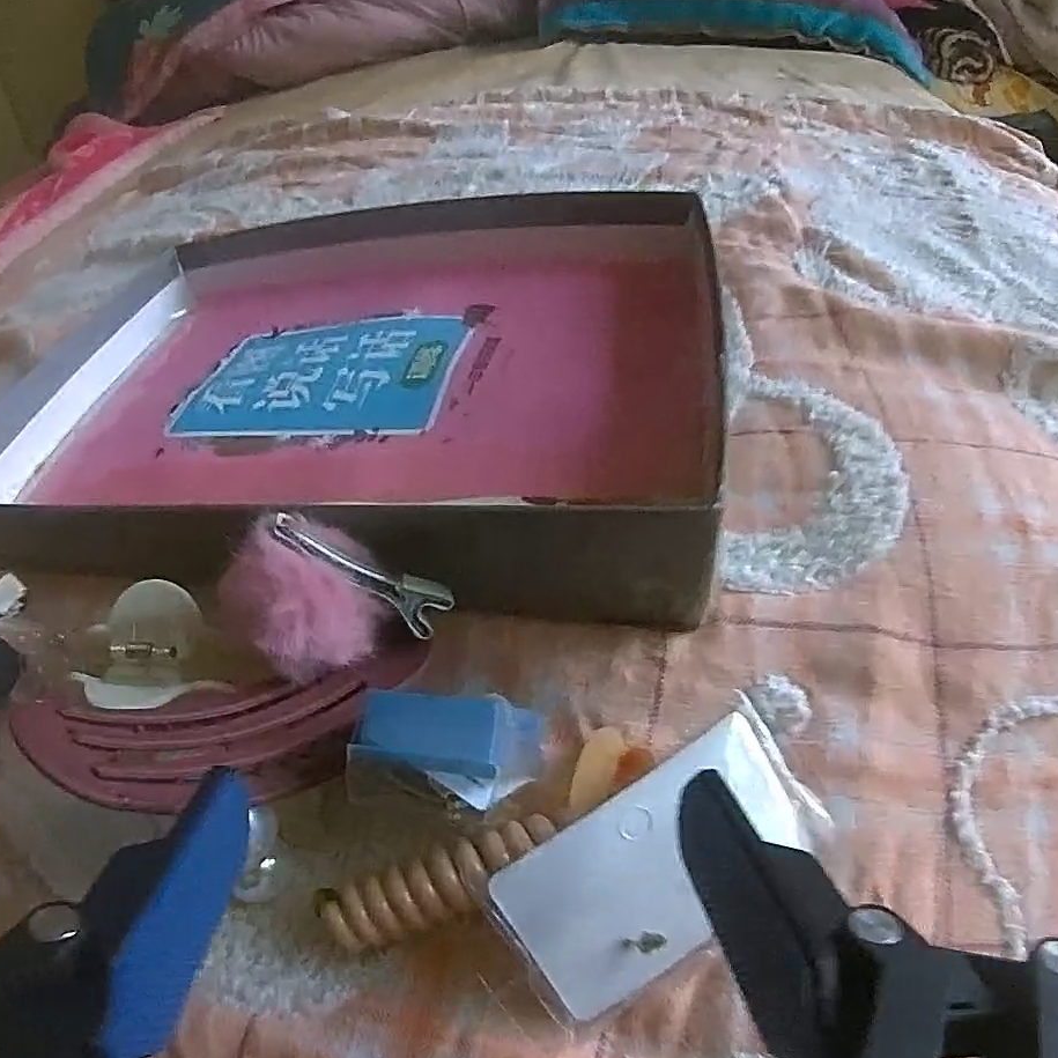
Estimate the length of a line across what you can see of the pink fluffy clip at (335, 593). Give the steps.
Physical span ≈ 3.5 cm
Edges: (291, 678), (361, 546)
Span in the image = √((361 - 291)² + (678 - 546)²) = 149 px
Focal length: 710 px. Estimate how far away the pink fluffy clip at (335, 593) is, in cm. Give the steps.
Depth = focal length × physical span / span in the image = 710 × 3.5 / 149 = 16.7 cm
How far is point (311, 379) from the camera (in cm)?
28.1
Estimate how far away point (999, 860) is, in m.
0.124
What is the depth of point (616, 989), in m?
0.127
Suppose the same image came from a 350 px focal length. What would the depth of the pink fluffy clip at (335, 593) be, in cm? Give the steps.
Depth = focal length × physical span / span in the image = 350 × 3.5 / 149 = 8.2 cm
